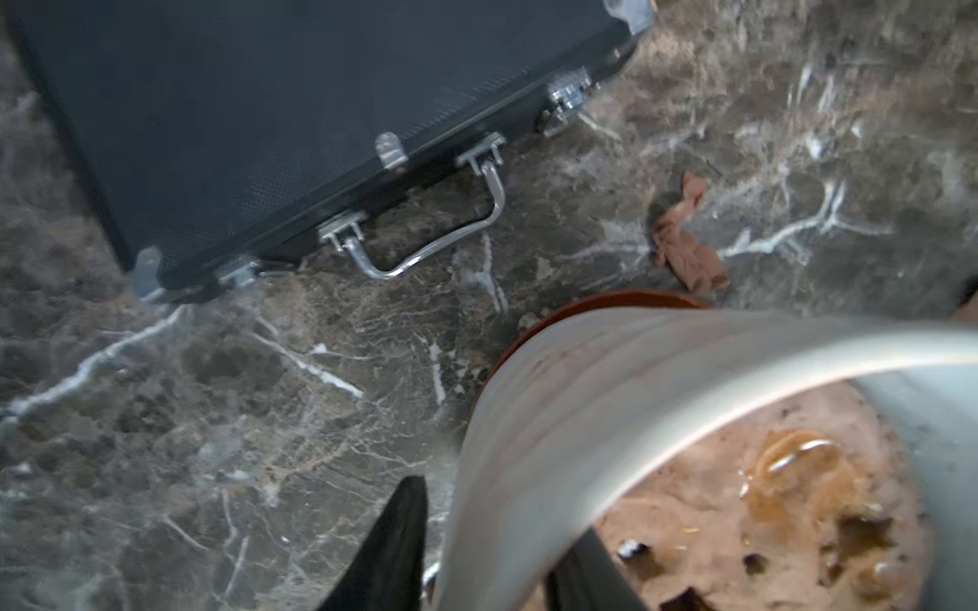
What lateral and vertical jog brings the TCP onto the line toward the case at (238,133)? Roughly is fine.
12 centimeters left and 8 centimeters up
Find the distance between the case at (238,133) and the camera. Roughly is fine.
17 centimeters
